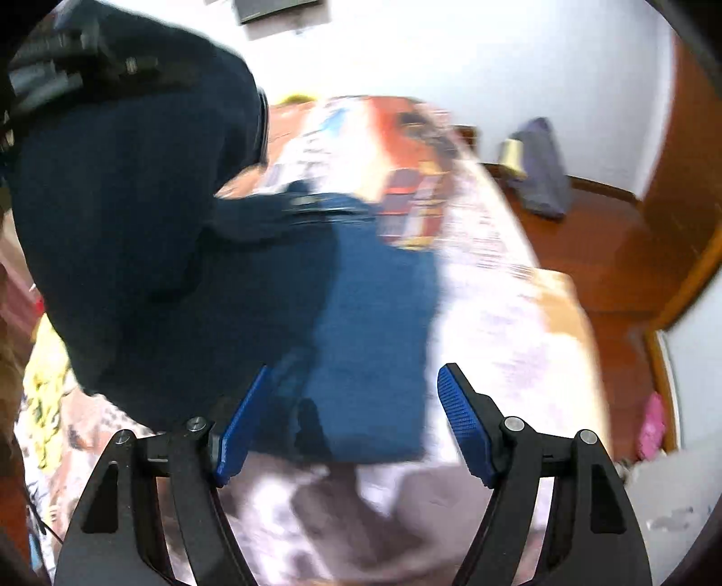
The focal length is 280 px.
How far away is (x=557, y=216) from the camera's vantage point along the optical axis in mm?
989

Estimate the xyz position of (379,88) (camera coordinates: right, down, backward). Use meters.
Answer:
(0.127, -0.971, -1.016)

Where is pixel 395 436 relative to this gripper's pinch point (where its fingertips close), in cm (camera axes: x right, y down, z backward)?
(2.6, 4.9, -2.9)

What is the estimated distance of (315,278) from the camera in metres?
0.218

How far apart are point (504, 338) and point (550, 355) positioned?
49mm

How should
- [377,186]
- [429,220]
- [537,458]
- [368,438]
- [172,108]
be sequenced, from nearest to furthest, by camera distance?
[537,458], [172,108], [368,438], [429,220], [377,186]

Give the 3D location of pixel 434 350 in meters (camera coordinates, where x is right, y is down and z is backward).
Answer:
(0.063, 0.040, -0.203)

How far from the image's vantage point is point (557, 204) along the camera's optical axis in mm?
965

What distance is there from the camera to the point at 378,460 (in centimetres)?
15.4

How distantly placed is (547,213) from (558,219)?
93 millimetres

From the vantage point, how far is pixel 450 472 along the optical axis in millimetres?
147

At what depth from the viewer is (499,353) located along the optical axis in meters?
0.195

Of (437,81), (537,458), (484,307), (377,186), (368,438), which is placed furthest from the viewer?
(437,81)

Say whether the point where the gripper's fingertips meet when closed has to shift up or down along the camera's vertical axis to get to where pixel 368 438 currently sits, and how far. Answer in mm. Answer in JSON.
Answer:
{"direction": "down", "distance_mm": 50}

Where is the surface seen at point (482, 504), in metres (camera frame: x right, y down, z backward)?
(0.084, 0.132, -0.128)

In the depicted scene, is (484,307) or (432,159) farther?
(432,159)

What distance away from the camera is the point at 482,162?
123.8cm

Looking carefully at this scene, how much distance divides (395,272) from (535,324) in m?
0.137

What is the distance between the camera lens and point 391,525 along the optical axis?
132 mm

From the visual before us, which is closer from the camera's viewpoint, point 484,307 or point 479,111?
point 484,307

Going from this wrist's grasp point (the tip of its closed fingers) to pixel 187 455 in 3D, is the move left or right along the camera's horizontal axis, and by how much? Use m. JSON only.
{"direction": "left", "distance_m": 0.045}

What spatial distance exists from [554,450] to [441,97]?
4.601ft

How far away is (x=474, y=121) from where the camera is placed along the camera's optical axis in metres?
1.057

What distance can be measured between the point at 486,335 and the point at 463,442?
0.147 m

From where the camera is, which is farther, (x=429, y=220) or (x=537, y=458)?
(x=429, y=220)

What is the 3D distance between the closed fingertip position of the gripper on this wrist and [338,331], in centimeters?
7.0

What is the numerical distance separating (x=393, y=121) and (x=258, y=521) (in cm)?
63.3
